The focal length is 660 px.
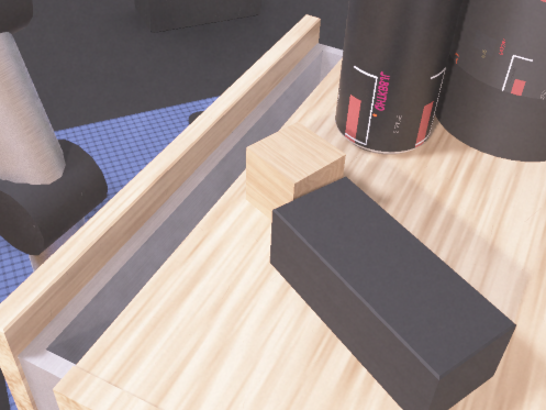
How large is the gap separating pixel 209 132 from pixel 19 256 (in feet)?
1.600

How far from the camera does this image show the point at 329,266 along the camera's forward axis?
246mm

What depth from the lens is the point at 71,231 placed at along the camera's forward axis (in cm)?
61.0

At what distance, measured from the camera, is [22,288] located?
292 millimetres

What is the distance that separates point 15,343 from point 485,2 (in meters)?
0.263

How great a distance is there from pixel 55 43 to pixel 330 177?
7.821 feet

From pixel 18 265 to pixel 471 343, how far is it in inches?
25.98

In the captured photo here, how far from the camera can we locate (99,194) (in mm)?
609

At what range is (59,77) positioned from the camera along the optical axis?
229.0 cm

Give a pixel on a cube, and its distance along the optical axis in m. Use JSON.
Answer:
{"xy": [289, 167], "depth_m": 0.288}

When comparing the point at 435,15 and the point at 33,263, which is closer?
the point at 435,15

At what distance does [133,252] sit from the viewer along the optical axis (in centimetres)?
33.6

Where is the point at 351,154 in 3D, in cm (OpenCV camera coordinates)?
(4.1, -2.7, 34.8)

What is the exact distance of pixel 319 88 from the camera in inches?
15.46

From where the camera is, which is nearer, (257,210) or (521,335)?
(521,335)

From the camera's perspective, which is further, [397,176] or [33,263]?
[33,263]

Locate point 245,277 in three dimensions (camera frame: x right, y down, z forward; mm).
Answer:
(-12, 31, 284)

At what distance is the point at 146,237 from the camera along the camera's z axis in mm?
344

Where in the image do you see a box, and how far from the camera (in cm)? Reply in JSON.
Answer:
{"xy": [389, 299], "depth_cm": 23.4}
